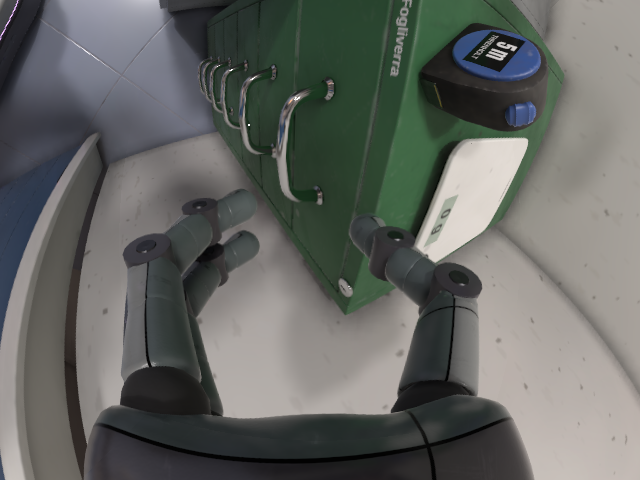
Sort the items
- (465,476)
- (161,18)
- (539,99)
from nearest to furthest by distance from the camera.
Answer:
(465,476) < (539,99) < (161,18)

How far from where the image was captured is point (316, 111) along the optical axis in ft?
0.701

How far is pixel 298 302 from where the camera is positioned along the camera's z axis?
0.345 meters

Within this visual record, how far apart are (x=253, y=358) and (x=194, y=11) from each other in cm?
88.2

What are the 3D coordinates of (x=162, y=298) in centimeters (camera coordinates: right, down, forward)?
(-3.8, 1.4, 5.2)

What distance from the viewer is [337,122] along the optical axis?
19.3 cm

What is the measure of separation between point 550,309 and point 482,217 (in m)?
0.286

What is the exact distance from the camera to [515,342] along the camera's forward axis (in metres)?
0.302

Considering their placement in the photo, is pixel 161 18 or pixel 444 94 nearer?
pixel 444 94

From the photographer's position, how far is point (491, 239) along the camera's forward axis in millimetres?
480

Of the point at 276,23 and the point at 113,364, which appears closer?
the point at 276,23

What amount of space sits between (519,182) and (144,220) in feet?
2.528

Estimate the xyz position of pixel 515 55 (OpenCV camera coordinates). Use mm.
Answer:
(103, -98, 81)

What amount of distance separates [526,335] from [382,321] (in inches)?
10.51

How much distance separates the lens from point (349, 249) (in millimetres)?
243

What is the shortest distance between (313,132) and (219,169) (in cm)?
44.4

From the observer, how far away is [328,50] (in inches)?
6.56

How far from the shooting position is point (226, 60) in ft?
1.298

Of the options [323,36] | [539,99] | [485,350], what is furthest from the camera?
[485,350]

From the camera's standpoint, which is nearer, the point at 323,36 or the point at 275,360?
the point at 323,36

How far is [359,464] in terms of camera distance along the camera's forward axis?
2.2 cm

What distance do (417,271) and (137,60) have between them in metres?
0.874

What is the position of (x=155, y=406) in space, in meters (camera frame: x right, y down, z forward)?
(-0.027, 0.028, 0.030)
